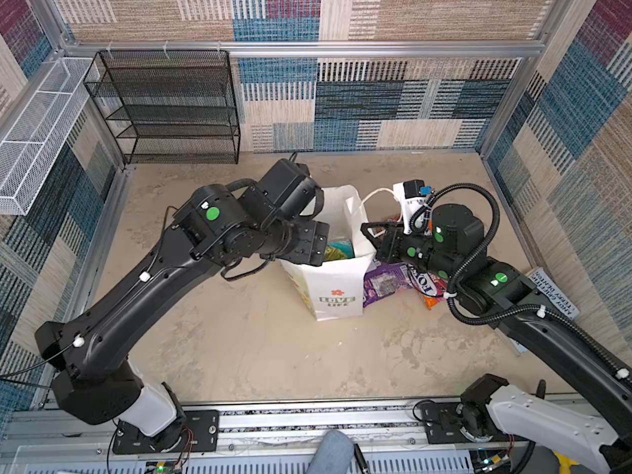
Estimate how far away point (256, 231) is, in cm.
42.2
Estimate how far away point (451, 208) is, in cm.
57.6
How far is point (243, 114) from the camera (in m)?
1.167
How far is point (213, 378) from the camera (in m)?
0.810
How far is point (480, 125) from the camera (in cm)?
122.1
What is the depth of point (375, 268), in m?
0.948
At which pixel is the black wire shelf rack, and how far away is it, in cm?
(171, 106), 113.5 cm
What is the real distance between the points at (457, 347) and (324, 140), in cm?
70.8
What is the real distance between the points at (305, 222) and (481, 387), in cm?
45.7
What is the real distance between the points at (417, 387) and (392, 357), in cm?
7.3
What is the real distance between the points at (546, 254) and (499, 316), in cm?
62.1
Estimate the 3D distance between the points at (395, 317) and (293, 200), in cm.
57.9
